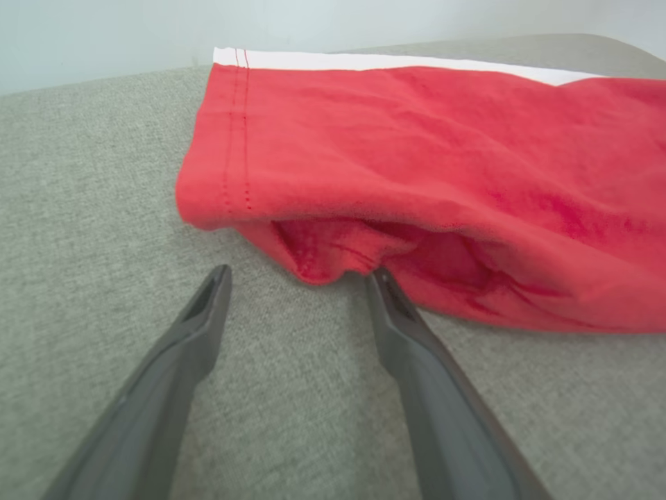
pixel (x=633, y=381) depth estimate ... 4.2 in
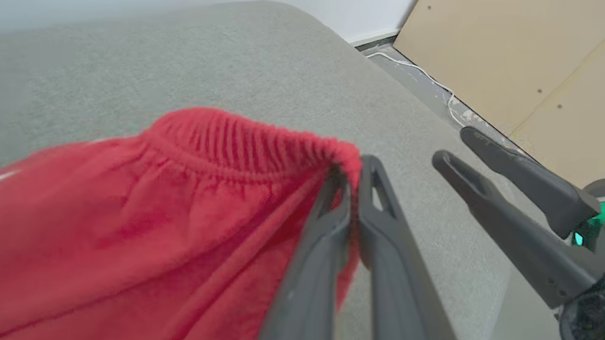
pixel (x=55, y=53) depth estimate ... 12.9 in
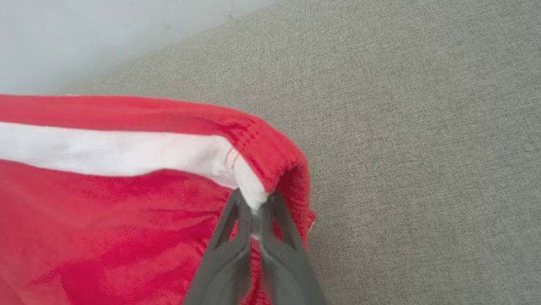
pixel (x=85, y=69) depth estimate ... 21.3 in
